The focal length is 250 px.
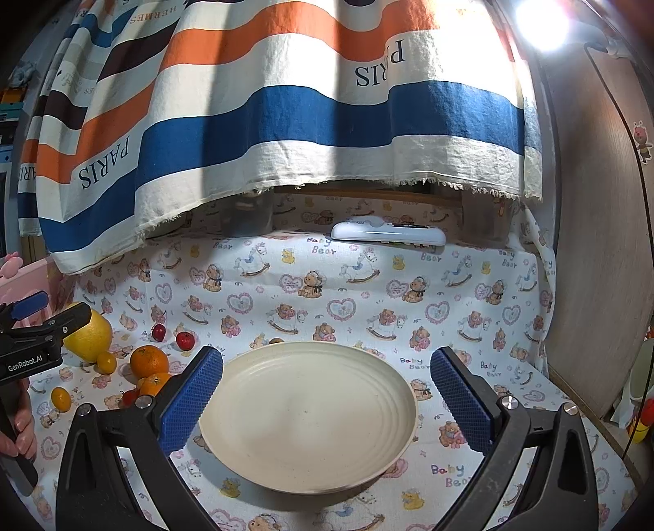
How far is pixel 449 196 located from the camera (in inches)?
17.33

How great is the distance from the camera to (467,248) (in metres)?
0.288

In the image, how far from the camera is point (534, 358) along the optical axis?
280mm

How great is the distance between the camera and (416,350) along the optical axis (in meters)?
0.317

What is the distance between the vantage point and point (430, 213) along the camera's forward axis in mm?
394

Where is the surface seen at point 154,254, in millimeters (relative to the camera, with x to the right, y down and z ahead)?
(-256, -32, 307)

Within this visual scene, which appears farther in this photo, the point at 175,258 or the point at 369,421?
the point at 175,258

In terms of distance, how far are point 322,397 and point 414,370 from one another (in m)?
0.122

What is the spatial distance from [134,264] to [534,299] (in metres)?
0.623

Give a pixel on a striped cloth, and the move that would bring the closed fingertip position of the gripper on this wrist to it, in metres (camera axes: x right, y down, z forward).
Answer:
[285,122], offset (-0.041, -0.187, 0.081)

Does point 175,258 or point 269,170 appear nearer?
point 269,170

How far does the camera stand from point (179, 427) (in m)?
0.063

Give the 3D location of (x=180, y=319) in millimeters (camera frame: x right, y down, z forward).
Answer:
(-219, 66, 327)

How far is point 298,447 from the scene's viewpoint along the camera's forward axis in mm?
169

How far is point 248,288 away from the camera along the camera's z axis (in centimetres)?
30.8

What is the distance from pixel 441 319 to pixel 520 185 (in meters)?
0.203

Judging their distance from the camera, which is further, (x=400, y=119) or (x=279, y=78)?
(x=400, y=119)

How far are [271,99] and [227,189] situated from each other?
0.383 ft
